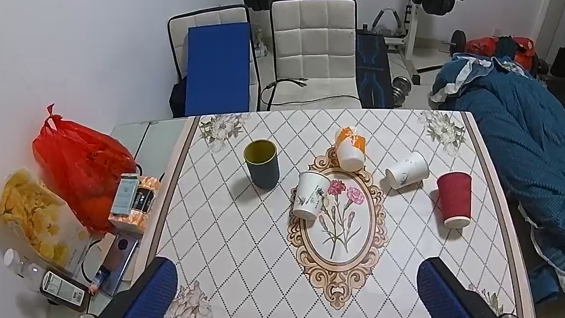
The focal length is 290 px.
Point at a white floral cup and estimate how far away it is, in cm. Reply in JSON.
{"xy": [313, 185], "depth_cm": 63.3}
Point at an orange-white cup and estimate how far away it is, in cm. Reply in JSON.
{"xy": [350, 144], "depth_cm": 69.1}
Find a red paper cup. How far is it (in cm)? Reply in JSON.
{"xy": [454, 185], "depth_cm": 59.8}
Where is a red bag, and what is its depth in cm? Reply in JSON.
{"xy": [81, 161], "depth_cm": 59.1}
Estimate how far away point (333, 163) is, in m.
0.747
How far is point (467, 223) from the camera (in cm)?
57.8
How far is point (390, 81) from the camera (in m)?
1.868
